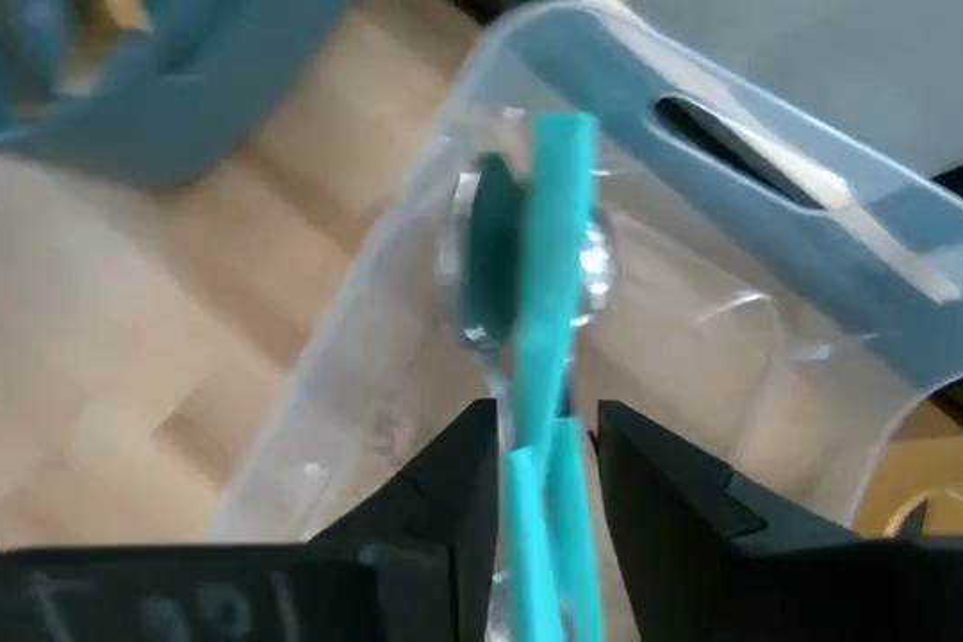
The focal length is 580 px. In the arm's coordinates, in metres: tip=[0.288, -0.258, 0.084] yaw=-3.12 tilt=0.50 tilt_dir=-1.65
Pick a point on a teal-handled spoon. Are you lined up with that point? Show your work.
Teal-handled spoon: pixel (546, 321)
Going straight down, the gripper lands at: (527, 413)
Offset right in the image ≈ 0.006 m
Offset up in the image ≈ 0.025 m
Image right, in the arm's axes = (cos(yaw), sin(yaw)) = (cos(-3.12), sin(-3.12)) = (-1.000, -0.022)
Image up, in the arm's axes = (-sin(yaw), cos(yaw)) = (0.022, -1.000)
Move = offset right × image right + offset up × image up = 0.006 × (-1.000, -0.022) + 0.025 × (0.022, -1.000) = (-0.005, -0.025) m
Target = tip + move = (0.288, -0.258) + (-0.005, -0.025) = (0.283, -0.283) m
Length of the move = √((-0.005)² + (-0.025)²) = 0.025 m
Lined up (within 0.02 m)? 0.025 ≥ 0.02, so no
